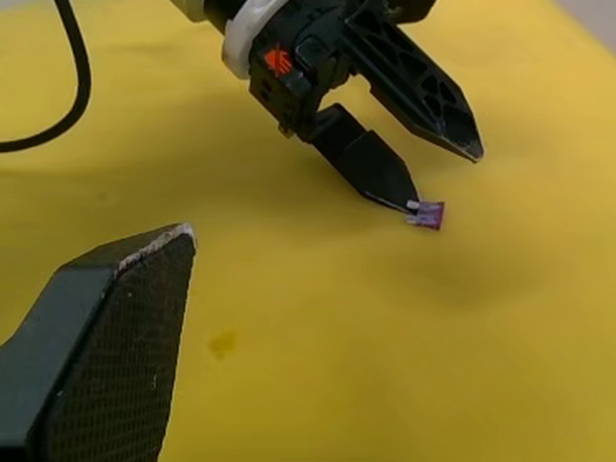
pixel (x=103, y=279) z-depth - 8 centimetres
pixel (x=280, y=100) camera range - 28 centimetres
pixel (x=67, y=295) observed depth - 7 centimetres
depth to pixel (x=391, y=209) - 32 centimetres
pixel (x=313, y=178) z-depth - 33 centimetres
pixel (x=409, y=63) distance from viewpoint - 26 centimetres
